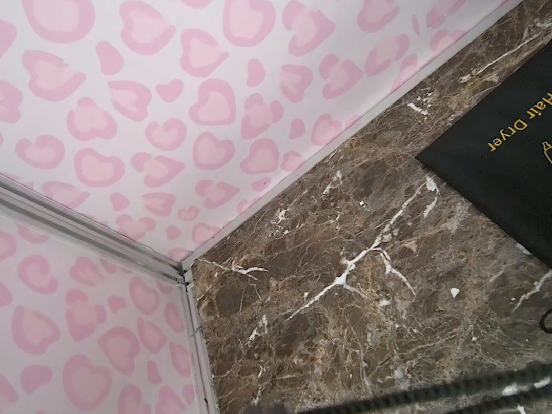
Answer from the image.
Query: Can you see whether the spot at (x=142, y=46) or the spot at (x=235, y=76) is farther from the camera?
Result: The spot at (x=235, y=76) is farther.
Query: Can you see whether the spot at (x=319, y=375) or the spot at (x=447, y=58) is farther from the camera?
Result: The spot at (x=447, y=58) is farther.
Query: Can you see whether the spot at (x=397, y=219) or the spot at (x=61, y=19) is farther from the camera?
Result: The spot at (x=397, y=219) is farther.
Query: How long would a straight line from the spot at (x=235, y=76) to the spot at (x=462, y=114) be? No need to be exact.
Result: Just about 33 cm.
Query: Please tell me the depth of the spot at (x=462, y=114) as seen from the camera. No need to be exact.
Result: Depth: 51 cm.
